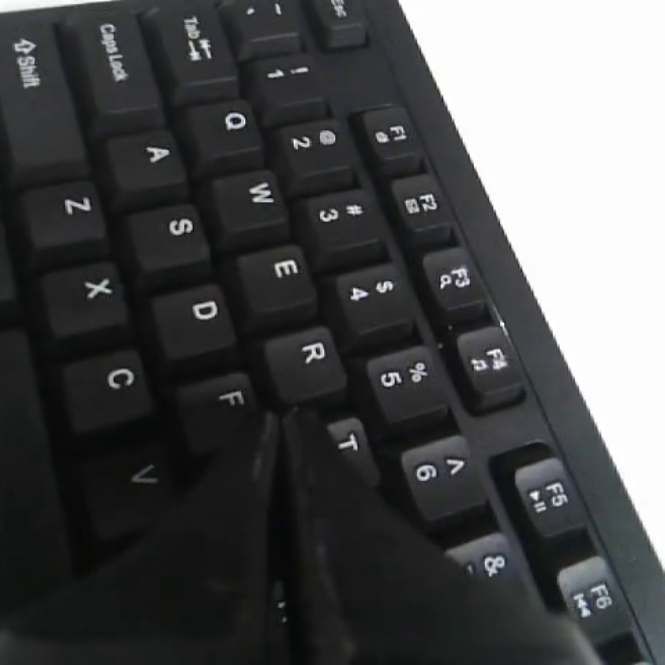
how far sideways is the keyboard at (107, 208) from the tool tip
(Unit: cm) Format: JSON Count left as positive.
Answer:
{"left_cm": 3.5}
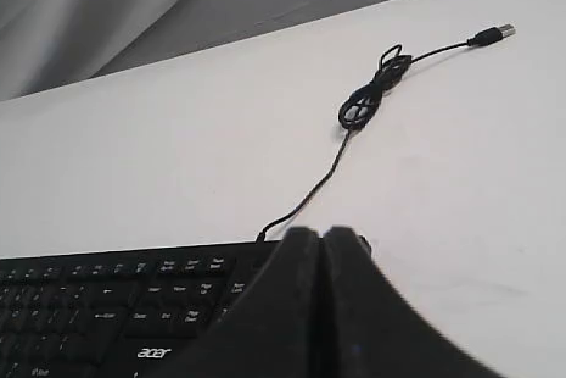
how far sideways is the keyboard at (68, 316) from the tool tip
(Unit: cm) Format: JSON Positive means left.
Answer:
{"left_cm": 15.7}
